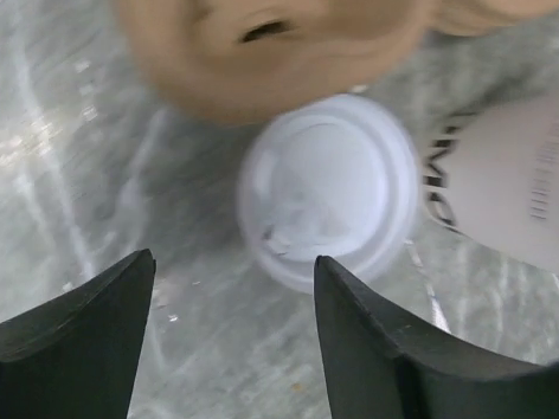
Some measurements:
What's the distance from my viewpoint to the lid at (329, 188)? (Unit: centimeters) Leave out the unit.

23

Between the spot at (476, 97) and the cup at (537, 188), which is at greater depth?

spot at (476, 97)

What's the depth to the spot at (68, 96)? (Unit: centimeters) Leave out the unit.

19

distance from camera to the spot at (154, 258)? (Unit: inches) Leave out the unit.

8

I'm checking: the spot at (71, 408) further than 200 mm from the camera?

Nope.

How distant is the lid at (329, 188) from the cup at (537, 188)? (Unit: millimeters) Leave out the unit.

93

